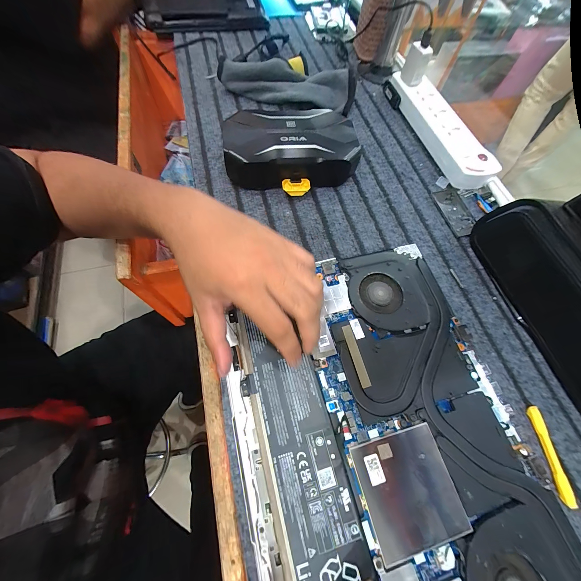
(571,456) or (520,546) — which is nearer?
(520,546)

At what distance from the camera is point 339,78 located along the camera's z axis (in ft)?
1.37

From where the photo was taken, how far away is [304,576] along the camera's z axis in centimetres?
17.7

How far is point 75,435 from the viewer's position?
0.807 ft

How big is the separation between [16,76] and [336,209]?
68.5 cm

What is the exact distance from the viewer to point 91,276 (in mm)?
1101

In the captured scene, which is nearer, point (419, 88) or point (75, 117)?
point (419, 88)

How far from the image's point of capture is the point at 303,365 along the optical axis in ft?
0.77

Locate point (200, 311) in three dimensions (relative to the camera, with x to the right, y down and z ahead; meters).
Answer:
(-0.068, 0.016, 0.187)

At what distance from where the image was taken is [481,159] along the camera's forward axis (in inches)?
14.18

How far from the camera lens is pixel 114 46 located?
498 millimetres

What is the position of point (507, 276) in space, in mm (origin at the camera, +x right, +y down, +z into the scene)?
(258, -17, 292)

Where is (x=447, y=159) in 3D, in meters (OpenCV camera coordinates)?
(0.237, -0.197, 0.370)

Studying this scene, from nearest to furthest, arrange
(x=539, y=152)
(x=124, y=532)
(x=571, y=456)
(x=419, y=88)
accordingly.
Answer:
(x=571, y=456) < (x=124, y=532) < (x=419, y=88) < (x=539, y=152)

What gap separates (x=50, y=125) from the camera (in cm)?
55.6

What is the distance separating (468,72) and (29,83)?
1654 mm

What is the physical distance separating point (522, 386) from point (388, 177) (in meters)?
0.32

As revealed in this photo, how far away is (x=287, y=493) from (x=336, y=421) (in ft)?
0.22

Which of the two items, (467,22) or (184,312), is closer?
(184,312)

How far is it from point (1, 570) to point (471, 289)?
0.49 metres

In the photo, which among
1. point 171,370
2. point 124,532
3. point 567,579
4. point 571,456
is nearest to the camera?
point 567,579

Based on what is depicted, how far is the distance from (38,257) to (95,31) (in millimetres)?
840

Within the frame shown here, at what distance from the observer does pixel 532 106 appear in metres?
1.20
